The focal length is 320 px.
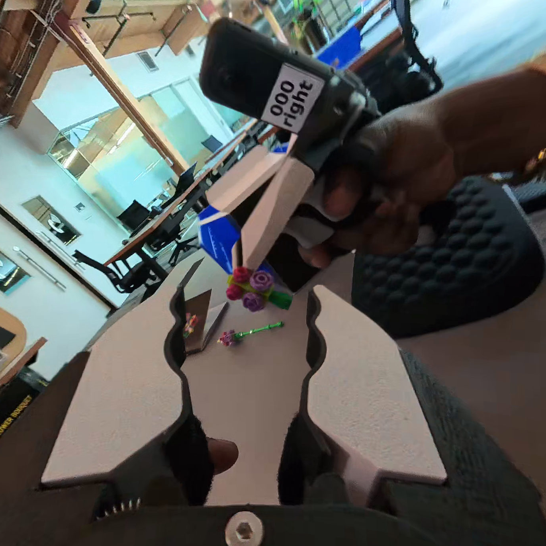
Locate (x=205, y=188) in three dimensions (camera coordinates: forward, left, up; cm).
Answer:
(314.3, 66.4, 76.7)

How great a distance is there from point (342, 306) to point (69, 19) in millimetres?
5532

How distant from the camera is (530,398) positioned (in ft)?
0.526

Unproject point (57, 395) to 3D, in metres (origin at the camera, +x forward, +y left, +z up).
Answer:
(0.070, 0.052, -0.030)

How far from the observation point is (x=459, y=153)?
8.83 inches

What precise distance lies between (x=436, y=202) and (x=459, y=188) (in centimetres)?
9.9

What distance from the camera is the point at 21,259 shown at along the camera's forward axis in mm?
4295

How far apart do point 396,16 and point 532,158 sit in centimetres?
227.4

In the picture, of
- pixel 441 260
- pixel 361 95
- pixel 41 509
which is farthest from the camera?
pixel 441 260

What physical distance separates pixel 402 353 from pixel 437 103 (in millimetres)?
191

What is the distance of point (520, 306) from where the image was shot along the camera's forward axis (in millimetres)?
204

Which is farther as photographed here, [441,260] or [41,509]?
[441,260]

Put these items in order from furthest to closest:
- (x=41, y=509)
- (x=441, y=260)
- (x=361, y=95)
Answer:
(x=441, y=260), (x=361, y=95), (x=41, y=509)

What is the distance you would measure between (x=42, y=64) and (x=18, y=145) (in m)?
1.269

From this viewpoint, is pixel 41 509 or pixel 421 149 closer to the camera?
pixel 41 509

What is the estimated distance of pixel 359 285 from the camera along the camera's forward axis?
28.5cm

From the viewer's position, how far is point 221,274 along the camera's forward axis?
2.059 feet

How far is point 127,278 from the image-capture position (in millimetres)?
3327

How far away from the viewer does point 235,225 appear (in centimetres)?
36.0

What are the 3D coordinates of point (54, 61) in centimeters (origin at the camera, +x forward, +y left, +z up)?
(447.8, 295.6, 278.0)

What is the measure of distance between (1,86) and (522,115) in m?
6.424

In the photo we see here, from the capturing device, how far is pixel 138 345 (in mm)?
88

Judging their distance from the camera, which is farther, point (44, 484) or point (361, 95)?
point (361, 95)
